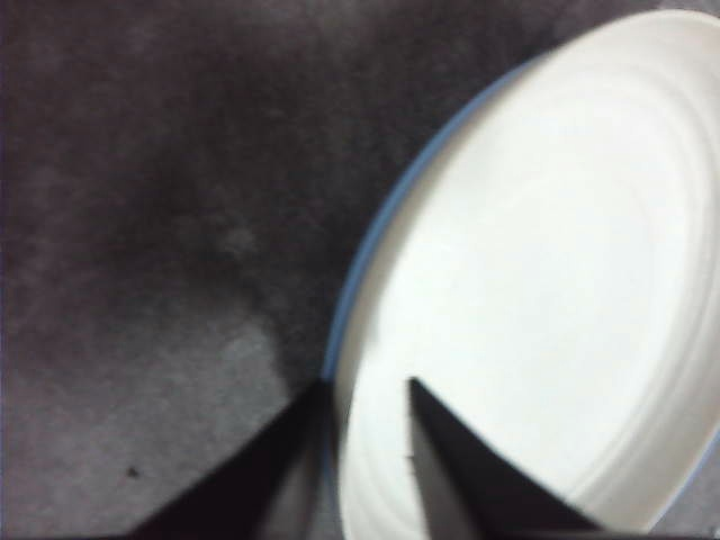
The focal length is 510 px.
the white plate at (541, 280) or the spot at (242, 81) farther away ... The white plate at (541, 280).
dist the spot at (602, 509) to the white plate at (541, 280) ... 11.3 cm.
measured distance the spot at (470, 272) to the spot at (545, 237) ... 3.1 cm.
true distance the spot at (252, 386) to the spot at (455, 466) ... 8.2 cm.
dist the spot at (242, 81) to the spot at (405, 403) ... 10.2 cm.
